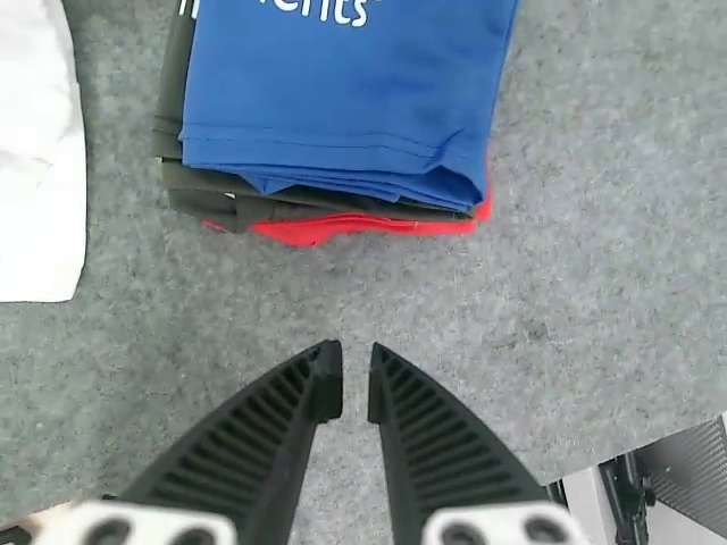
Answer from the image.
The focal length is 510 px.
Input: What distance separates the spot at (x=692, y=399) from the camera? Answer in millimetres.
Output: approx. 362mm
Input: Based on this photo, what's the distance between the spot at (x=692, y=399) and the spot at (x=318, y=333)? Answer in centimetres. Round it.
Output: approx. 27cm
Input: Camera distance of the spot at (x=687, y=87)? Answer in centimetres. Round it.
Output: approx. 34cm
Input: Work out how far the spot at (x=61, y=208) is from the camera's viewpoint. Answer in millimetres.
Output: approx. 252mm
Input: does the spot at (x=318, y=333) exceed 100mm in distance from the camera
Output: yep
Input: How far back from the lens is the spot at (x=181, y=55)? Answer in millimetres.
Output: approx. 230mm
